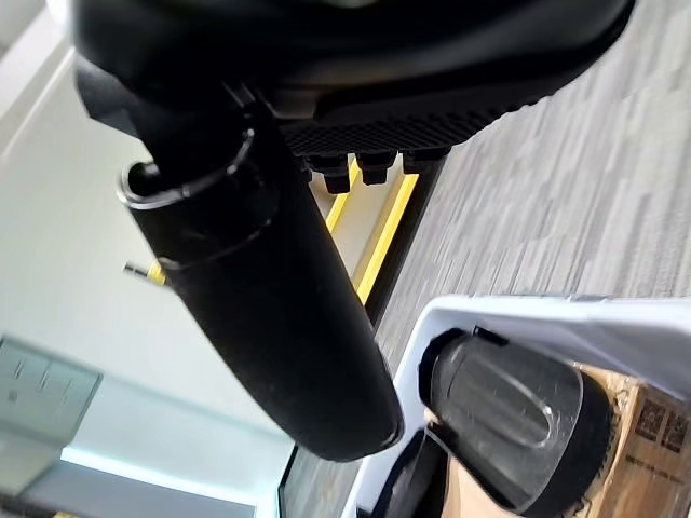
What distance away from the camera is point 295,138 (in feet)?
0.216

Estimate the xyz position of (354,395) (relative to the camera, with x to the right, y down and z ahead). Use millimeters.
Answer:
(2, 30, 76)

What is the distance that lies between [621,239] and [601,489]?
729 mm

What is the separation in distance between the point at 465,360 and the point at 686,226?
0.603 m

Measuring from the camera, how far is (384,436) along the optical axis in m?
0.087

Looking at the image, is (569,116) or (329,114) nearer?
(329,114)

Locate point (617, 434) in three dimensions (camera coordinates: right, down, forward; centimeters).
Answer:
(20.3, 12.5, 23.8)

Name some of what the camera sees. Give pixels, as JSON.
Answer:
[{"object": "cardboard box", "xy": [636, 416]}, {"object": "plastic box", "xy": [561, 325]}]

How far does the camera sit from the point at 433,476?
406 millimetres

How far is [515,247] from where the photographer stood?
3.626ft

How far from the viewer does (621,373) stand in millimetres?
274

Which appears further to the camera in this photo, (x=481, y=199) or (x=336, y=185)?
(x=481, y=199)

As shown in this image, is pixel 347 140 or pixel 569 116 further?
pixel 569 116

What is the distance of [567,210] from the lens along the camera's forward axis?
3.138ft

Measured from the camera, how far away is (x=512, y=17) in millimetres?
44

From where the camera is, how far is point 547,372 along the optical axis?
0.286 meters

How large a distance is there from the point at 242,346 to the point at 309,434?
33 mm
